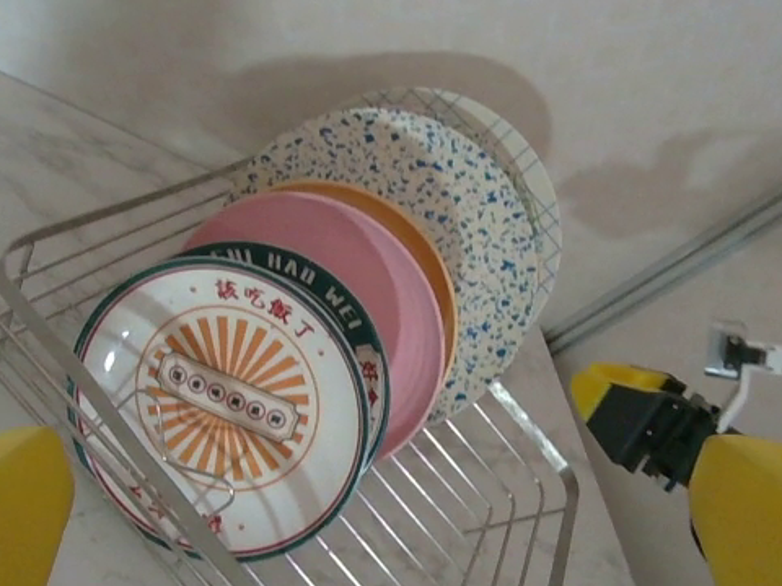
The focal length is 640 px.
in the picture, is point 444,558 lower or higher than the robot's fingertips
Point 444,558 is lower in the picture.
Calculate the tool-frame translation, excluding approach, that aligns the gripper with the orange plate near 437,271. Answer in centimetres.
The alignment correction needed for the orange plate near 437,271 in the gripper's own frame is 3.5 cm to the right and 13.8 cm down.
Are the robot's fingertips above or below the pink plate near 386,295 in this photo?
The robot's fingertips appear below the pink plate near 386,295 in the photo.
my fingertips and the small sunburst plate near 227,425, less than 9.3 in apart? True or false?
False
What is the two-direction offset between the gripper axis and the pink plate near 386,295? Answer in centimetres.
Aligning the claw with the pink plate near 386,295 in gripper coordinates takes 0.2 cm to the right and 14.5 cm down.
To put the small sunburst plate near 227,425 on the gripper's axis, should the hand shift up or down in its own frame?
For pointing at the small sunburst plate near 227,425, the required vertical shift in gripper coordinates is down.
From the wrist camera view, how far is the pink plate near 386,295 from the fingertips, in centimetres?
The Euclidean distance from the gripper fingertips to the pink plate near 386,295 is 31.4 cm.
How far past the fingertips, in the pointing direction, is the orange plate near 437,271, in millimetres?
Projected onto the approach axis, the distance from the fingertips to the orange plate near 437,271 comes to 299 mm.
